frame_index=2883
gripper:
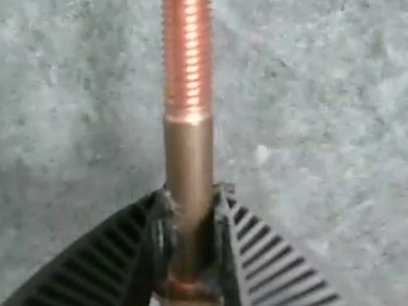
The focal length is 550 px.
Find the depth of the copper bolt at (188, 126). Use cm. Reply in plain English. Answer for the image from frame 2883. I'd estimate 11 cm.
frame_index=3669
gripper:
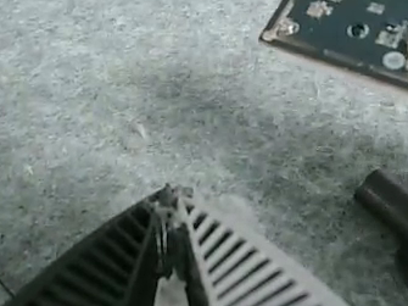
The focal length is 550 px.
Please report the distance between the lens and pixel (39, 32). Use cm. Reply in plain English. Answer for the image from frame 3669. Close to 31 cm.
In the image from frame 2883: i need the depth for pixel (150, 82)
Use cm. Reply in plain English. It's about 17 cm away.
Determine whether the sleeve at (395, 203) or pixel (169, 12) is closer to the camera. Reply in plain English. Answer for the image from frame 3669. Closer: the sleeve at (395, 203)
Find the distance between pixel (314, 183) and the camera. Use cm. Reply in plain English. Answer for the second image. Looks like 24 cm.
